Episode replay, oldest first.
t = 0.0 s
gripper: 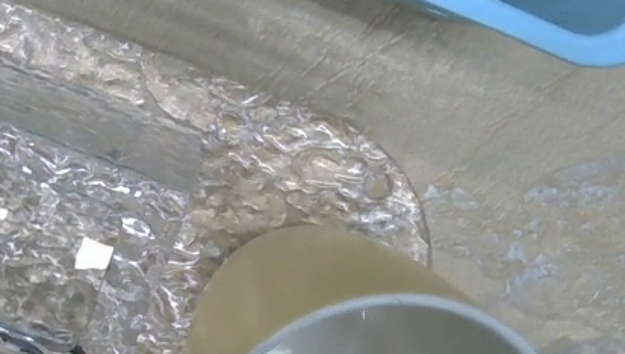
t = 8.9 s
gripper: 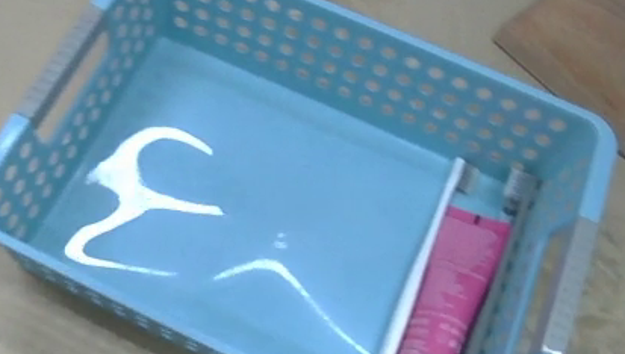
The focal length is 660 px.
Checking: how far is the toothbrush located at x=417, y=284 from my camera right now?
402 mm
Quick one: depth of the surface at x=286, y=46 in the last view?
426 mm
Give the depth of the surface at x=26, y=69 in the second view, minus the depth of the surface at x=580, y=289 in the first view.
181 mm
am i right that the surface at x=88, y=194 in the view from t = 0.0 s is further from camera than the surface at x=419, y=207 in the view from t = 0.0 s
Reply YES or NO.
NO
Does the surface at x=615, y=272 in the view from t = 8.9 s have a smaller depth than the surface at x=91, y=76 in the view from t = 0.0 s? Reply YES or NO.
NO
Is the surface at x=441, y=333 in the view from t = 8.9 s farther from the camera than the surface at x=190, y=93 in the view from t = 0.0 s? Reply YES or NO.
YES
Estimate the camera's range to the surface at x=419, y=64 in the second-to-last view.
225 mm
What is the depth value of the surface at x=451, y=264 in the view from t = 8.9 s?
405 mm
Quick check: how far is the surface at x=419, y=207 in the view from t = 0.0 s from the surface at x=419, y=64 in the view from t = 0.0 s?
49 mm
